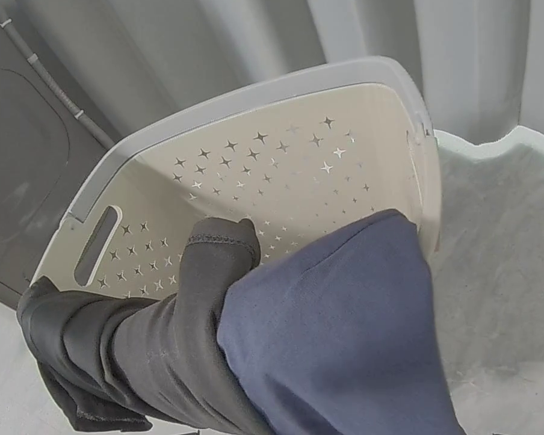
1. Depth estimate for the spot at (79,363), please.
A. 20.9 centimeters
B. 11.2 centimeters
A
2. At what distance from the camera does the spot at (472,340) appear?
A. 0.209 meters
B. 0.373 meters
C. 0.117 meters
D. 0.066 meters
B
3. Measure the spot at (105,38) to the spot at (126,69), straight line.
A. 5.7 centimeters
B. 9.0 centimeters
B
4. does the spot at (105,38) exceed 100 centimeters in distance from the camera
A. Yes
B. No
B
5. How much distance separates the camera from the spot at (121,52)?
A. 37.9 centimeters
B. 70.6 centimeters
B
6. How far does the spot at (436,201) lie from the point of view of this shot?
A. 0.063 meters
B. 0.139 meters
B
